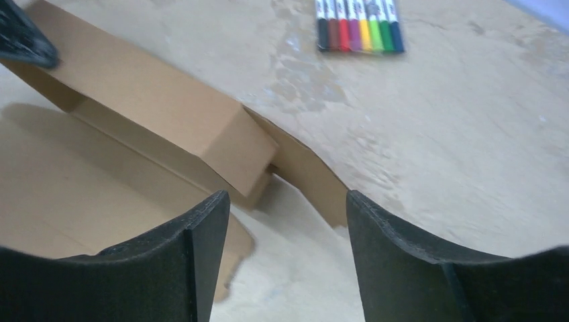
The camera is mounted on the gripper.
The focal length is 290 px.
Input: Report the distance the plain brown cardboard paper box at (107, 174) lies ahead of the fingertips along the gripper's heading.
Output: 78 mm
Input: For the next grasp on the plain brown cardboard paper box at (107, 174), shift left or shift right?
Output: Left
